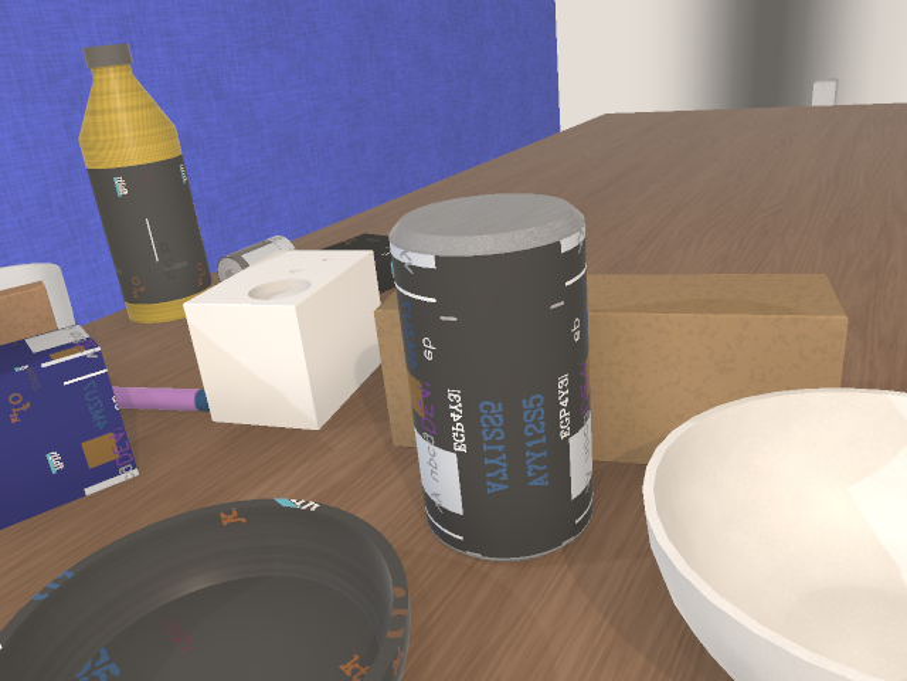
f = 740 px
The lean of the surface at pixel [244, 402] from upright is 0°.
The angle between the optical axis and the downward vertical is 67°.
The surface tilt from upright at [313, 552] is 21°.
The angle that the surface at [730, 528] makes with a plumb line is 40°.
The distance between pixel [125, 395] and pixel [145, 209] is 168mm.
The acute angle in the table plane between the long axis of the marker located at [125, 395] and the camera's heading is 74°.
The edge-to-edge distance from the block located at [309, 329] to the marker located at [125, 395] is 5mm.
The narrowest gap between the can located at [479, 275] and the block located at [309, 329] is 90mm.
